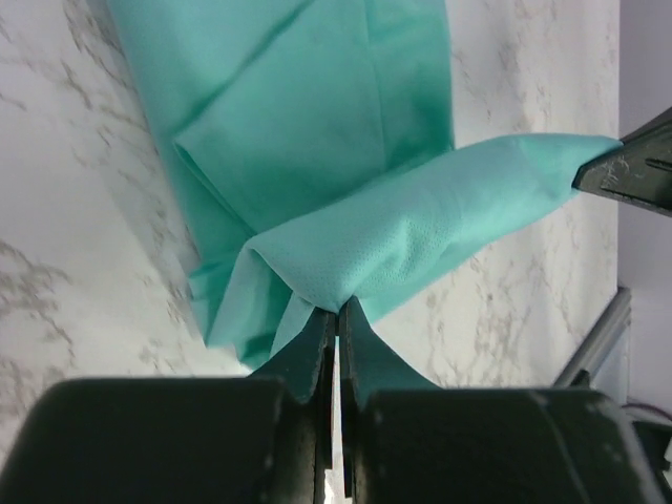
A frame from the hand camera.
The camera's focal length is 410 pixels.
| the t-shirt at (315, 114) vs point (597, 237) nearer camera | t-shirt at (315, 114) |
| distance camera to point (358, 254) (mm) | 134 |
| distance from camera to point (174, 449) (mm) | 31 |
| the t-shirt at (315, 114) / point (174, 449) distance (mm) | 221 |
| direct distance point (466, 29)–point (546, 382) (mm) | 462 |
